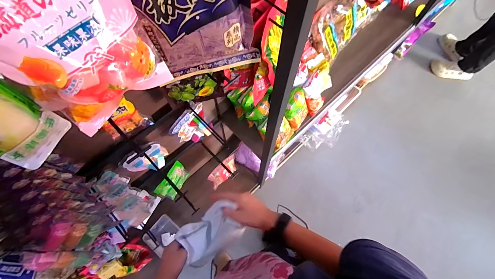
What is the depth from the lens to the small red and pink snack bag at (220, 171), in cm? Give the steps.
Edges: (207, 179), (235, 154)
True size parallel to the image plane ~ 17.6 cm
Size in the image = sqrt((235 - 207)**2 + (179 - 154)**2) = 38 px
Focal length ~ 230 px
Distance = focal length * true size / size in the image = 230 * 17.6 / 38 = 106.5 cm
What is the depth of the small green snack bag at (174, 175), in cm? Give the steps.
Edges: (181, 163), (157, 195)
True size parallel to the image plane ~ 18.5 cm
Size in the image = sqrt((181 - 157)**2 + (195 - 163)**2) = 40 px
Distance = focal length * true size / size in the image = 230 * 18.5 / 40 = 106.4 cm
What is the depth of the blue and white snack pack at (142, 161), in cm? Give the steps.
Edges: (126, 159), (168, 154)
True size parallel to the image plane ~ 14.3 cm
Size in the image = sqrt((168 - 126)**2 + (159 - 154)**2) = 42 px
Distance = focal length * true size / size in the image = 230 * 14.3 / 42 = 78.3 cm
